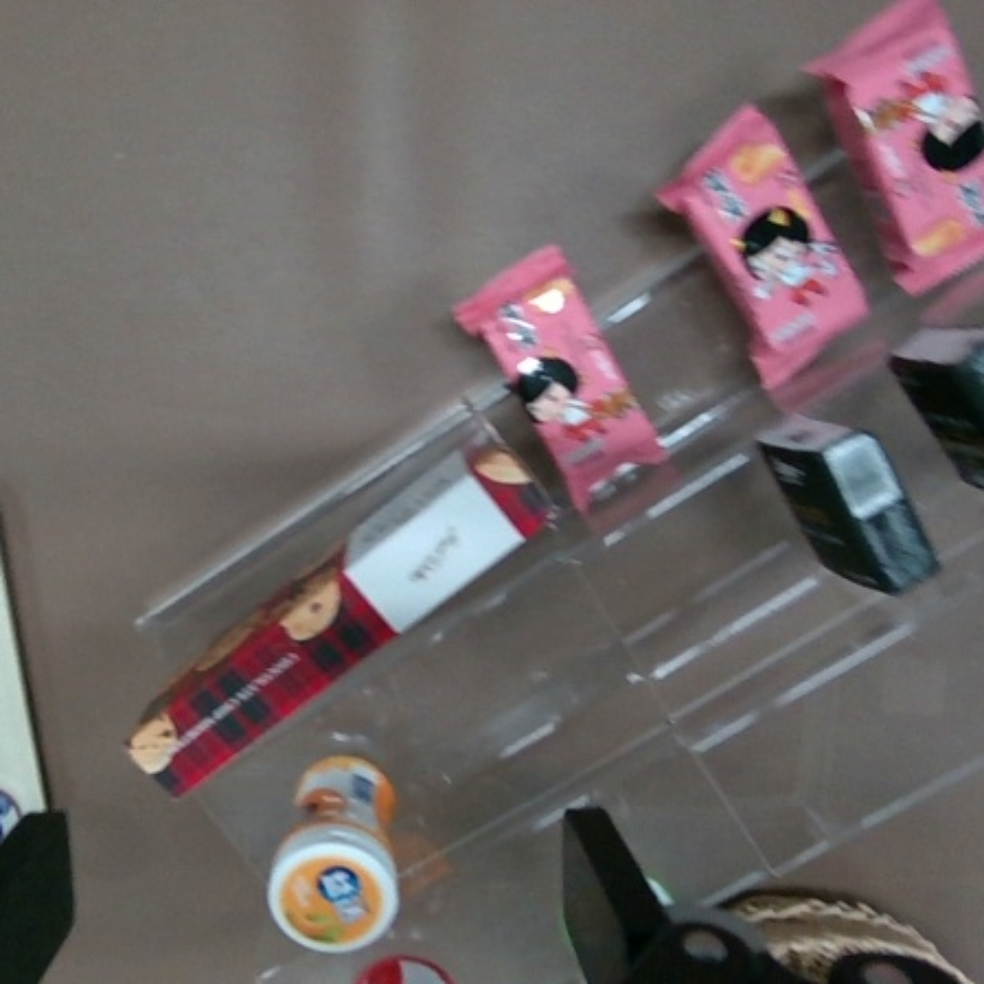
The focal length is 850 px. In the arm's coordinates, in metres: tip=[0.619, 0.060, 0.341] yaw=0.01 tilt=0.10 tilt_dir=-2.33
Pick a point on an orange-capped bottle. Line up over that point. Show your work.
Orange-capped bottle: pixel (336, 890)
Going straight down, the gripper lands at: (393, 541)
Error right in the picture ≈ -0.024 m
Error up in the picture ≈ -0.139 m
Picture right, in the arm's axes = (cos(yaw), sin(yaw)) = (cos(0.01), sin(0.01)) = (1.000, 0.010)
Picture up, in the arm's axes = (-sin(yaw), cos(yaw)) = (-0.010, 1.000)
Move = error right · picture right + error up · picture up = -0.024 · (1.000, 0.010) + (-0.139) · (-0.010, 1.000) = (-0.023, -0.139) m
Target = tip + move = (0.619, 0.060) + (-0.023, -0.139) = (0.596, -0.079) m
Length of the move = √((-0.023)² + (-0.139)²) = 0.141 m
Lined up to begin with (within 0.02 m)? 0.141 ≥ 0.02, so no
